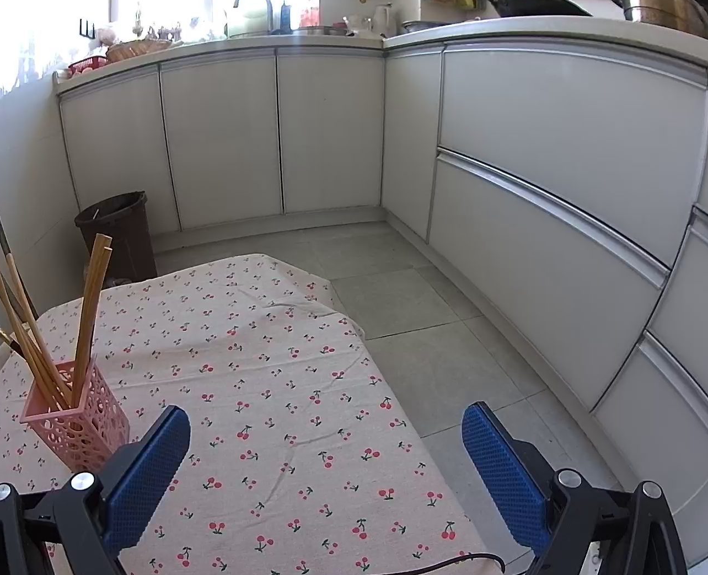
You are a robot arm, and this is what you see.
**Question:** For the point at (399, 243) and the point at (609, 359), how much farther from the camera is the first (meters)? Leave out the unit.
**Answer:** 0.81

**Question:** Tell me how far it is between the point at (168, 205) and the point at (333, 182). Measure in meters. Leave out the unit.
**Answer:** 0.64

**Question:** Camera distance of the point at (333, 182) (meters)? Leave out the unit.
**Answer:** 1.28

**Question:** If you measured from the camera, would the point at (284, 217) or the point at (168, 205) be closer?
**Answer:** point at (168, 205)

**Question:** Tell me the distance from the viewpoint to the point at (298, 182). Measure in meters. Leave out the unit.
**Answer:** 1.23

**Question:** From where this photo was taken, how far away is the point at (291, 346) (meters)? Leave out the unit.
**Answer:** 0.41

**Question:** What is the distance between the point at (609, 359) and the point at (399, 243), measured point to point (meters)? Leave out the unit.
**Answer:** 0.91

